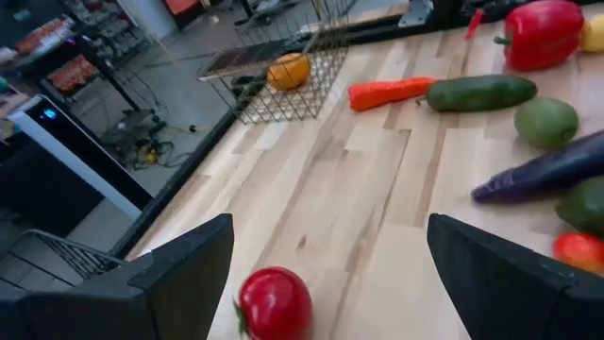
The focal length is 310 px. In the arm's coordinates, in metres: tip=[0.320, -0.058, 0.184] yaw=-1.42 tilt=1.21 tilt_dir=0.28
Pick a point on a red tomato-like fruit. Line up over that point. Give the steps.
Red tomato-like fruit: at (274, 308)
Spot straight below the gripper: below the picture
Gap right in the picture ≈ -0.084 m
Gap up in the picture ≈ 0.040 m
Picture right, in the arm's axes = (cos(yaw), sin(yaw)) = (cos(-1.42), sin(-1.42)) = (0.150, -0.989)
Picture up, in the arm's axes = (-sin(yaw), cos(yaw)) = (0.989, 0.150)
Move = gap right * picture right + gap up * picture up = -0.084 * (0.150, -0.989) + 0.040 * (0.989, 0.150) = (0.027, 0.089) m
Goal = tip + move = (0.320, -0.058) + (0.027, 0.089) = (0.347, 0.031) m
Distance to move = sqrt(0.027^2 + 0.089^2) = 0.093 m
Lined up already (within 0.02 m)? 0.093 >= 0.02, so no
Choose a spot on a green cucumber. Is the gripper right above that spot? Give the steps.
Green cucumber: at (489, 93)
Spot straight below the gripper: below the picture
Gap right in the picture ≈ 0.177 m
Gap up in the picture ≈ 0.279 m
Picture right, in the arm's axes = (cos(yaw), sin(yaw)) = (cos(-1.42), sin(-1.42)) = (0.150, -0.989)
Picture up, in the arm's axes = (-sin(yaw), cos(yaw)) = (0.989, 0.150)
Move = gap right * picture right + gap up * picture up = 0.177 * (0.150, -0.989) + 0.279 * (0.989, 0.150) = (0.302, -0.133) m
Goal = tip + move = (0.320, -0.058) + (0.302, -0.133) = (0.622, -0.191) m
Distance to move = sqrt(0.302^2 + (-0.133)^2) = 0.330 m
Lined up (within 0.02 m)? 0.330 >= 0.02, so no
